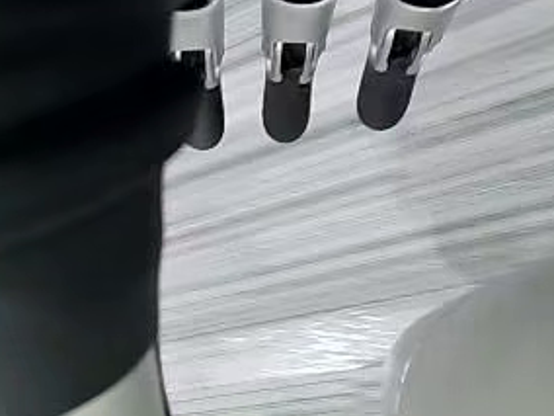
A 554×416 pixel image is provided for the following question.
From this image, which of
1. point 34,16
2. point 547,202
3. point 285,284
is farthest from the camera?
point 285,284

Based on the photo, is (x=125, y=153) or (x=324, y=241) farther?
(x=324, y=241)

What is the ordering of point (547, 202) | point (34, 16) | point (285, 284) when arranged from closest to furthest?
1. point (34, 16)
2. point (547, 202)
3. point (285, 284)

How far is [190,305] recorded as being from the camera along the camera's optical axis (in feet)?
2.281

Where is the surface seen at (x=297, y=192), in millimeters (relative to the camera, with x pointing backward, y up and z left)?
(-636, 17, -22)

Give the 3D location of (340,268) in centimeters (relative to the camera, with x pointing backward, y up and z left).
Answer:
(-61.0, -6.2, -6.4)

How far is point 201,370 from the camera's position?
684mm

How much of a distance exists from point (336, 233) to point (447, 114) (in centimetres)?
15.9

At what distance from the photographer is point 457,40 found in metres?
0.564

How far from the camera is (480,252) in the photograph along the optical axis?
1.794 feet

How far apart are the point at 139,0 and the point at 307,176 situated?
58.2 centimetres

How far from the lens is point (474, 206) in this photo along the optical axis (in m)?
0.550

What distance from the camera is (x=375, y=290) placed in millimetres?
592

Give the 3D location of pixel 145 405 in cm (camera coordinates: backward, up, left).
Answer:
(-7.1, -2.4, 1.6)

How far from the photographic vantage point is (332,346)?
61.1 centimetres

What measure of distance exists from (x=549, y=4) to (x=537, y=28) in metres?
0.022

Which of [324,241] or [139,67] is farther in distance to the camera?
[324,241]

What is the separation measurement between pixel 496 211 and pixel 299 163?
20.2 centimetres

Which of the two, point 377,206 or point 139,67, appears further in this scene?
point 377,206

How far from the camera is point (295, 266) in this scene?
63.4cm

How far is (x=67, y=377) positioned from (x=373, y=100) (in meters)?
0.140

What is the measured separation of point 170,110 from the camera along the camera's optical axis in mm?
61

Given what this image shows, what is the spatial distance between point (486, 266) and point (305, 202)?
189 millimetres
